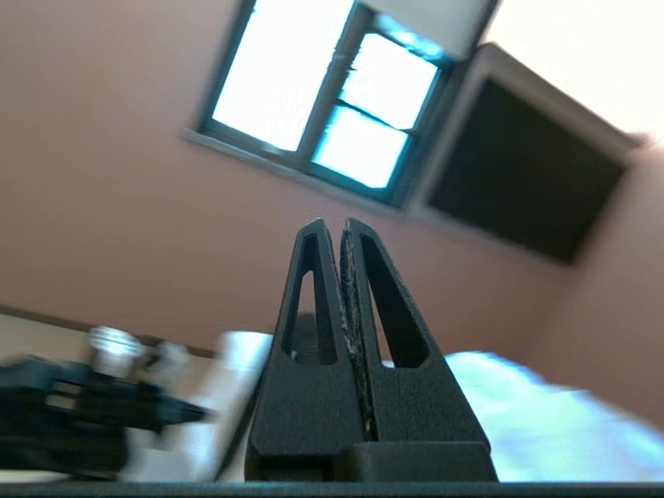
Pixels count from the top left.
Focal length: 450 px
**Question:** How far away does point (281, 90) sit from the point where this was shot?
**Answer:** 2.02 m

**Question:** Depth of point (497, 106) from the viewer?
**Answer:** 2.40 m

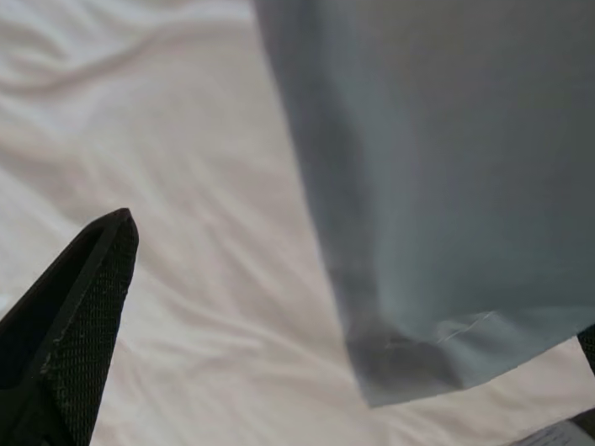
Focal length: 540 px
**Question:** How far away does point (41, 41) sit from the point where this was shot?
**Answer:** 0.31 m

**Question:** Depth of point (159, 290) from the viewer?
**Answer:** 0.36 m

